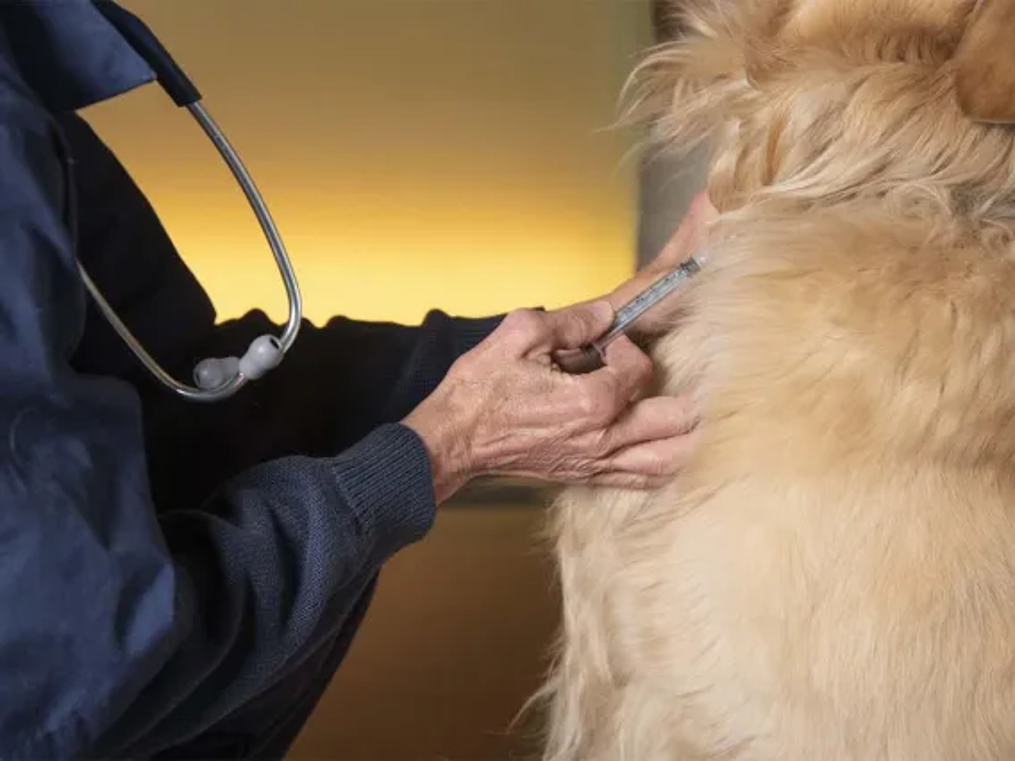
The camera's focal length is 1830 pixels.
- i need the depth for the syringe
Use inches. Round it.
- 35 in
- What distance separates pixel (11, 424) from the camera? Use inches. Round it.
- 29 in
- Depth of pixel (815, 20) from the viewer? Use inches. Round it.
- 33 in
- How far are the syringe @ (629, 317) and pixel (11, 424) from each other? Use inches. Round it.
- 12 in
